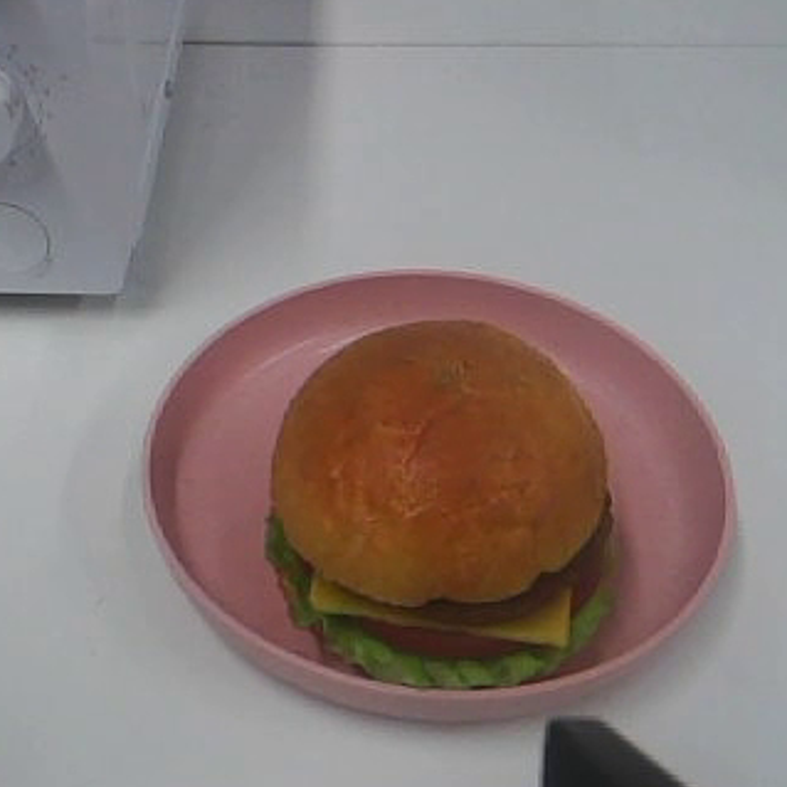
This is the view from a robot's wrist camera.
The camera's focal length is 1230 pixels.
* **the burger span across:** 102 mm.
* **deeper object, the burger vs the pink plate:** The pink plate.
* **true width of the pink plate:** 204 mm.
